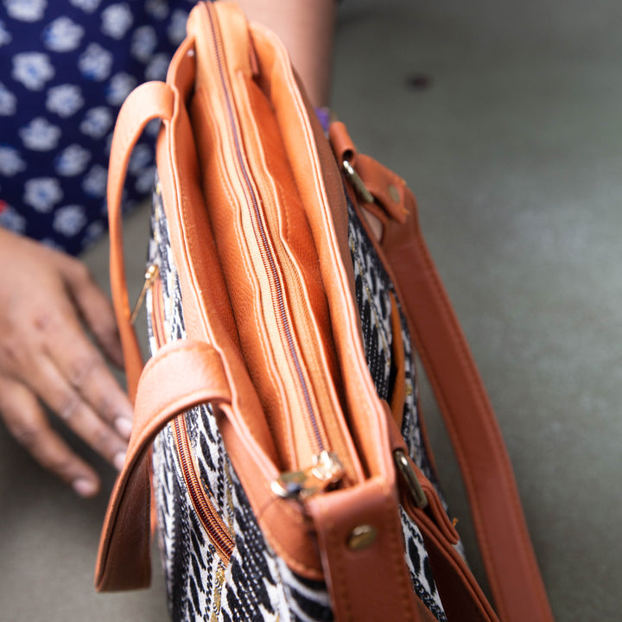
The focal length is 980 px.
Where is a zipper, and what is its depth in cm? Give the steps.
Position in the image: (184, 441)
Opposite edges: (148, 269), (225, 562)
Apparent size = sqrt((225 - 148)^2 + (562 - 269)^2) = 303 px
True size ≈ 13.4 cm
Distance from the camera = focal length * true size / apparent size = 980 * 13.4 / 303 = 43.3 cm
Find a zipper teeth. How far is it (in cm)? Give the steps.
Position in the image: (266, 246)
Opposite edges: (207, 8), (321, 450)
Apparent size = sqrt((321 - 207)^2 + (450 - 8)^2) = 456 px
True size ≈ 19.4 cm
Distance from the camera = focal length * true size / apparent size = 980 * 19.4 / 456 = 41.7 cm
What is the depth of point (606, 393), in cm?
64.3
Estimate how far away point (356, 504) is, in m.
0.346
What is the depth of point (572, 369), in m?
0.661
